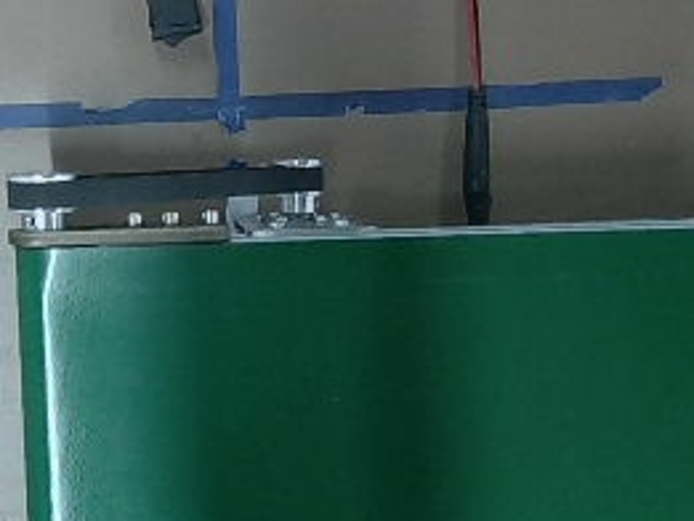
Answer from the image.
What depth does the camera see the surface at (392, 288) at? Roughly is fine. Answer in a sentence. The surface at (392, 288) has a depth from the camera of 47 cm.
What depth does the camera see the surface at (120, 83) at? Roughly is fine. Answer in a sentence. The surface at (120, 83) has a depth from the camera of 51 cm.
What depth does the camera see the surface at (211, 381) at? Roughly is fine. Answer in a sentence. The surface at (211, 381) has a depth from the camera of 46 cm.
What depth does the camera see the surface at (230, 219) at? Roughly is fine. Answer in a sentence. The surface at (230, 219) has a depth from the camera of 47 cm.
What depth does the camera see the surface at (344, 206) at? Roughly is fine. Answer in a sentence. The surface at (344, 206) has a depth from the camera of 53 cm.
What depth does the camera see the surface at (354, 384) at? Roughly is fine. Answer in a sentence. The surface at (354, 384) has a depth from the camera of 47 cm.
